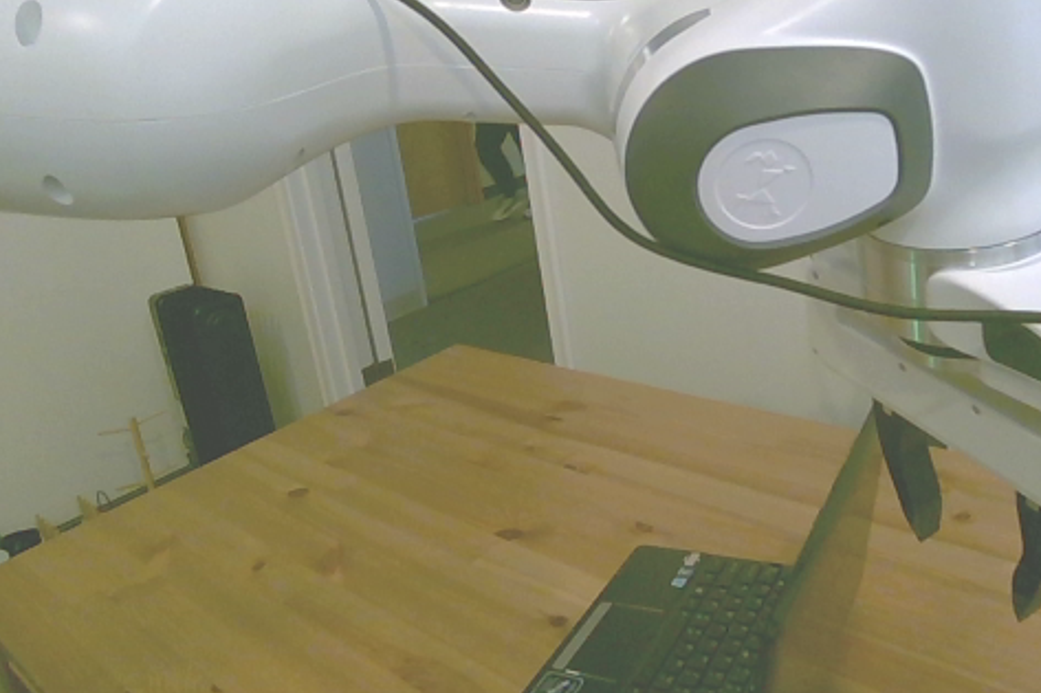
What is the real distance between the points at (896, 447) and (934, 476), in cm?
3.2
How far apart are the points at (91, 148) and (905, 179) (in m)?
0.270
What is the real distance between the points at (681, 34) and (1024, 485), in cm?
23.8
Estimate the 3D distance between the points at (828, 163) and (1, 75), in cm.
26.3
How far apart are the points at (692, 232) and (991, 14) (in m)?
0.122
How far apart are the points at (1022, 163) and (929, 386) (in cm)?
12.6
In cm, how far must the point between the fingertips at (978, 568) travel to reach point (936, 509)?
3.7
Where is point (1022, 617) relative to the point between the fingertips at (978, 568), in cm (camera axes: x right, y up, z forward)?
0.5, -1.0, -3.7
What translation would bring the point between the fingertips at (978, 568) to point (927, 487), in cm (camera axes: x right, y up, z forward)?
-2.0, 3.8, 1.7
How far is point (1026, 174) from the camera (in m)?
0.313
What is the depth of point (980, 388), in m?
0.367
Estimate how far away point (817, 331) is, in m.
0.466
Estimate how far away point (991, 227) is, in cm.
31.7
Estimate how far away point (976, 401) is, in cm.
36.9
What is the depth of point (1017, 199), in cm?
31.5
